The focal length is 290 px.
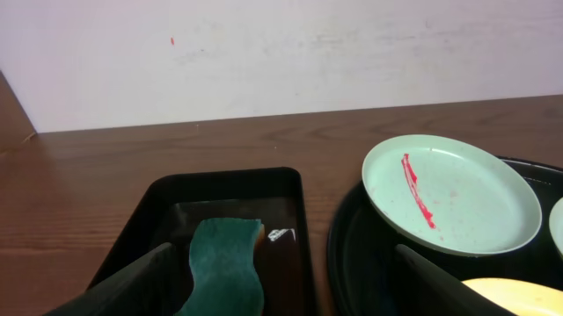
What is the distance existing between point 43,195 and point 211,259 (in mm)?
340

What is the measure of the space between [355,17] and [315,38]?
77 mm

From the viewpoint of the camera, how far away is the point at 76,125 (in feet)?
2.025

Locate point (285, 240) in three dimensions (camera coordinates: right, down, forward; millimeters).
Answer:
(2, 90, 315)

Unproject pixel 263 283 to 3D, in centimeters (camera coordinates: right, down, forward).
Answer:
(-1.9, 11.9, 27.2)

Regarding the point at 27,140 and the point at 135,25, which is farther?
the point at 27,140

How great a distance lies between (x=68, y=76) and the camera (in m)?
0.558

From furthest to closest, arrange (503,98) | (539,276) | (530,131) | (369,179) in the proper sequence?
(503,98), (530,131), (369,179), (539,276)

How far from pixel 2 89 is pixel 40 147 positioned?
0.134 metres

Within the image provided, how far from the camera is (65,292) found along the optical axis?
0.280 meters

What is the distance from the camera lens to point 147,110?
59.7 centimetres

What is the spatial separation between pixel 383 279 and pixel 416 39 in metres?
0.444

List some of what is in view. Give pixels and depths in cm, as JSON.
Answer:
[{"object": "yellow plate", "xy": [509, 294], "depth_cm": 22.9}, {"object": "wooden table", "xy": [132, 158], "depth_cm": 50.5}]

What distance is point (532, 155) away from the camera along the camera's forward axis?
0.414 metres

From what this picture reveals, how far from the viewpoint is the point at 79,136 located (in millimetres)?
601

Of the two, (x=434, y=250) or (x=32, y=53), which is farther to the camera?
(x=32, y=53)

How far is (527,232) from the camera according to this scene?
0.271m

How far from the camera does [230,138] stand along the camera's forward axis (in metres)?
0.538
